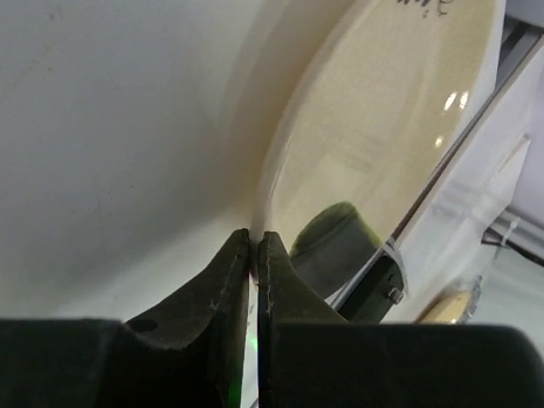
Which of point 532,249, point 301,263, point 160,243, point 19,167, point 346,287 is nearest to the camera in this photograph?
point 19,167

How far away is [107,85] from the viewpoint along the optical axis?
10.0 centimetres

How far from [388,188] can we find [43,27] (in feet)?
0.599

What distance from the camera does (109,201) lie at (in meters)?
0.117

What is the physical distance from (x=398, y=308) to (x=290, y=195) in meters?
0.275

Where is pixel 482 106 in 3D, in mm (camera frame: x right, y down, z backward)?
(143, -66, -308)

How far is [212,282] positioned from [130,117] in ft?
0.143

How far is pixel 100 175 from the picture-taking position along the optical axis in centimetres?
11.1

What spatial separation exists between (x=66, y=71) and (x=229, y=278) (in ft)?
0.182

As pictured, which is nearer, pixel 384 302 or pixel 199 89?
pixel 199 89

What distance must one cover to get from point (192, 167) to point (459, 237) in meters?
0.370

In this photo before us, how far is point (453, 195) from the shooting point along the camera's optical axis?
0.340 meters

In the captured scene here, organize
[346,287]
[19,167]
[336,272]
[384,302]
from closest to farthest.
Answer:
1. [19,167]
2. [336,272]
3. [346,287]
4. [384,302]

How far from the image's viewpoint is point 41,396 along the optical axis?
0.031 m

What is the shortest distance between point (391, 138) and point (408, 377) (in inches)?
7.75

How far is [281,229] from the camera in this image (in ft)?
0.600

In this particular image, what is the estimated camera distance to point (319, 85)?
0.149 meters

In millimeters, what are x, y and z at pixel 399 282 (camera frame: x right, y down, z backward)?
(91, 56, -329)

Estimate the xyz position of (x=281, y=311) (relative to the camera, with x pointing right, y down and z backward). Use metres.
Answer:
(0.002, 0.020, -0.085)

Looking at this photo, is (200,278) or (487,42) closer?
(200,278)

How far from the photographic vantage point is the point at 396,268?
0.311 meters

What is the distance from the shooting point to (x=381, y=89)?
18.7 cm
